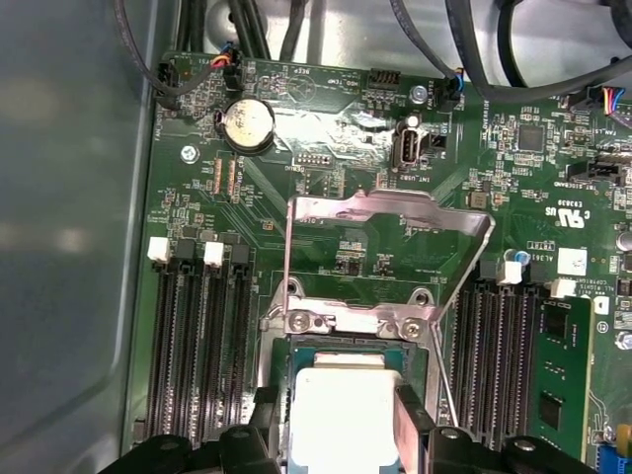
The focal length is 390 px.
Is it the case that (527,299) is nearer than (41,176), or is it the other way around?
(41,176)

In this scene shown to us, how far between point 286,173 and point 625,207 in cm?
15.1

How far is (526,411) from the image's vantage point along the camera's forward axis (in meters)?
0.161

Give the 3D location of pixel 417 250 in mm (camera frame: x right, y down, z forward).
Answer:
(44, 4, 167)

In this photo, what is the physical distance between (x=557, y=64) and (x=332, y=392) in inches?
7.24

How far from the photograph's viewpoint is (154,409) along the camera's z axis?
0.156 metres

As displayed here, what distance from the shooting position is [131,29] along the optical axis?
0.143m

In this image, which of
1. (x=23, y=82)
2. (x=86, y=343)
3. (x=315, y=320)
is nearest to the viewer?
(x=23, y=82)

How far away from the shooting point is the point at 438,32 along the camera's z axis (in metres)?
0.184

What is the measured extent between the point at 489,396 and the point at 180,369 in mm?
128

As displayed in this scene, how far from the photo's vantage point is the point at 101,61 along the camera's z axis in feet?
0.410

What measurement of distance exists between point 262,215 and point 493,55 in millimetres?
133

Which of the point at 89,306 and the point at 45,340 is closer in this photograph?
the point at 45,340

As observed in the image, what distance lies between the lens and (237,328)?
0.525ft

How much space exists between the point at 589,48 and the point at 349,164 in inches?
5.28

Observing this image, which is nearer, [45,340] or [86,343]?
[45,340]

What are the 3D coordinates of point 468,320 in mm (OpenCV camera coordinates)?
(65, 33, 164)

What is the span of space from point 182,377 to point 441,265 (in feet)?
0.384

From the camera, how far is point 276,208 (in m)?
0.164

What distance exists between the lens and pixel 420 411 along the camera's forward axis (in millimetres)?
131

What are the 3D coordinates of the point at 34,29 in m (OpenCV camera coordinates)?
(-0.068, -0.052, 0.094)

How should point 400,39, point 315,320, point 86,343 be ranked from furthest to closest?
1. point 400,39
2. point 315,320
3. point 86,343

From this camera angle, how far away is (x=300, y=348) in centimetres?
15.7
